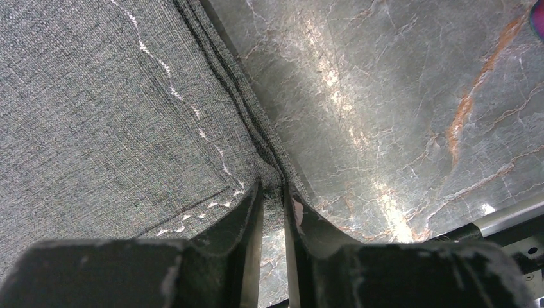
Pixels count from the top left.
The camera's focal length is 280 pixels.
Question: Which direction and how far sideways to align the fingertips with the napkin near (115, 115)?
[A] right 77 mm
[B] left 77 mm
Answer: [B]

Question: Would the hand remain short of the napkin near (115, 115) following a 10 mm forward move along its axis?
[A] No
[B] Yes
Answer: [B]

